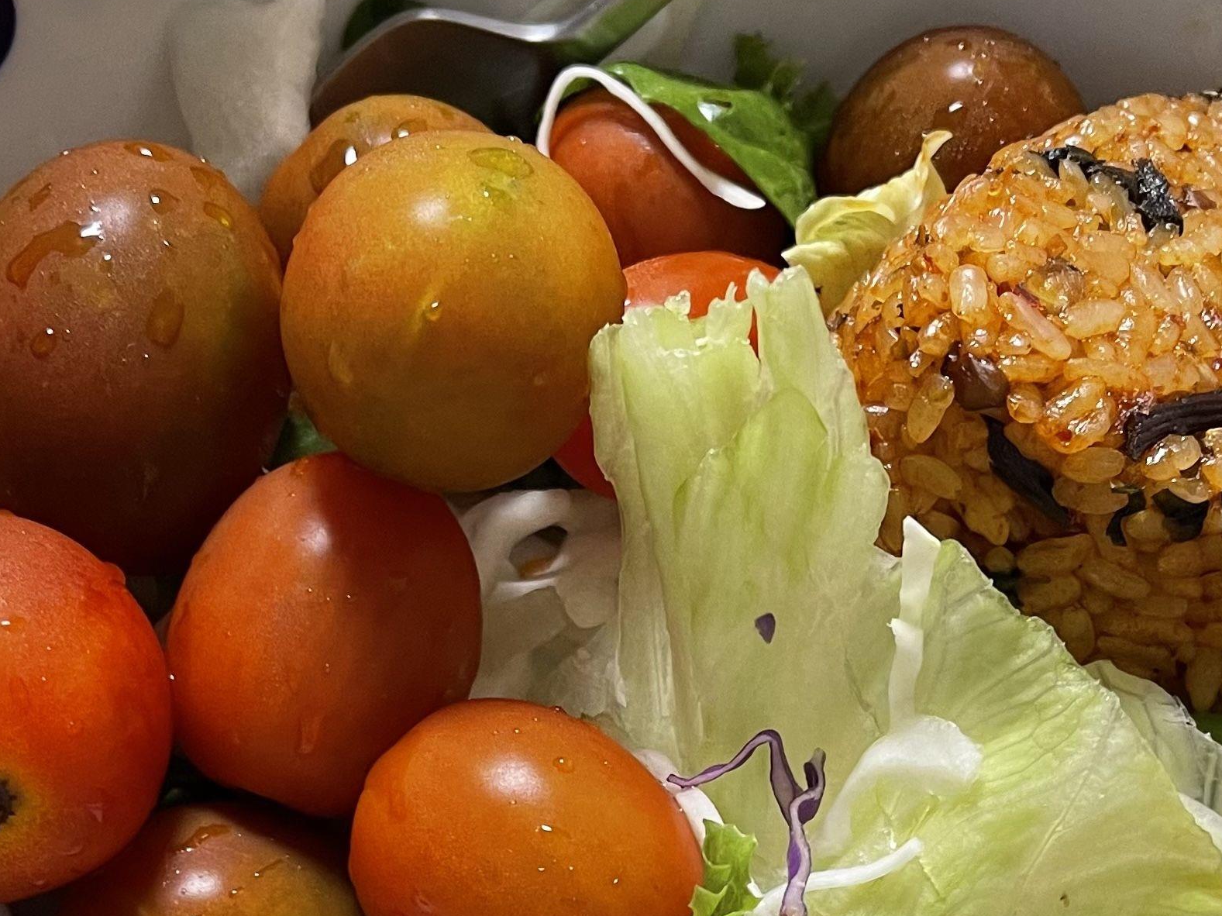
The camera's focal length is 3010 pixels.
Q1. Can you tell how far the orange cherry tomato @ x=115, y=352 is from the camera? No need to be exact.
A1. 0.27 m.

